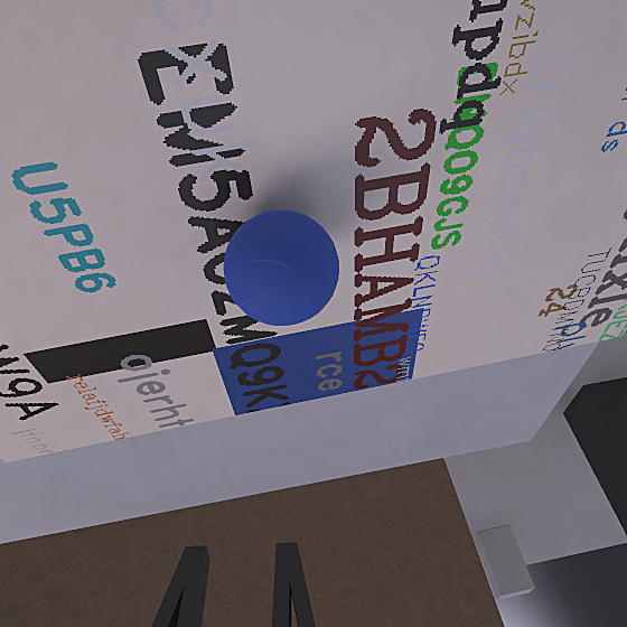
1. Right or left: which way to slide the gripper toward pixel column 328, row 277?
right
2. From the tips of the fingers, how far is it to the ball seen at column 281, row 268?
8.6 cm
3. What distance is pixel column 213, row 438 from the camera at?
33.0 cm
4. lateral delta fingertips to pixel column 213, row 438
4.2 cm to the left
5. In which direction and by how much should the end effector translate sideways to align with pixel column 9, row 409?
12.5 cm to the left
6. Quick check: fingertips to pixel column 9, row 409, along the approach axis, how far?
12.0 cm
